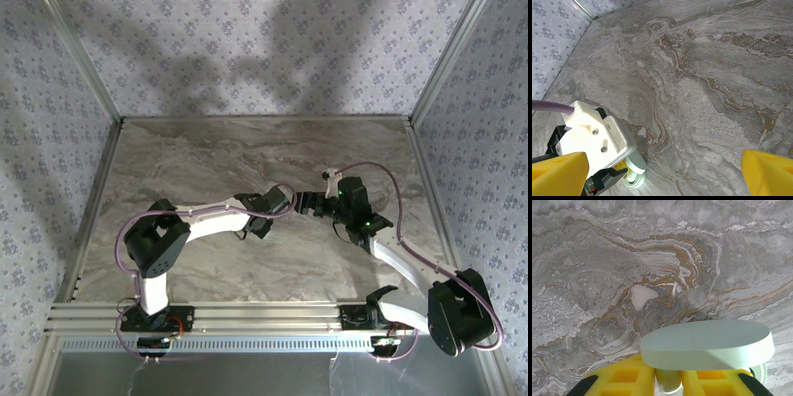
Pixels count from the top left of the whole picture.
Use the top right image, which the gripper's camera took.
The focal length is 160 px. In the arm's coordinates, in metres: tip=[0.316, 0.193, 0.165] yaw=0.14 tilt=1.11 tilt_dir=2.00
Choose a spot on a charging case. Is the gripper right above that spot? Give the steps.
Charging case: at (632, 174)
Where the gripper would land: (722, 182)
Offset right in the picture ≈ -0.125 m
Offset up in the picture ≈ 0.017 m
Picture right, in the arm's axes = (cos(yaw), sin(yaw)) = (cos(0.14), sin(0.14)) = (0.990, 0.140)
Picture up, in the arm's axes = (-sin(yaw), cos(yaw)) = (-0.140, 0.990)
Move = offset right · picture right + offset up · picture up = -0.125 · (0.990, 0.140) + 0.017 · (-0.140, 0.990) = (-0.126, -0.001) m
New position = tip + move = (0.316, 0.193) + (-0.126, -0.001) = (0.190, 0.192) m
Distance to move = √((-0.126)² + (-0.001)²) = 0.126 m
Lined up (within 0.02 m)? 0.126 ≥ 0.02, so no
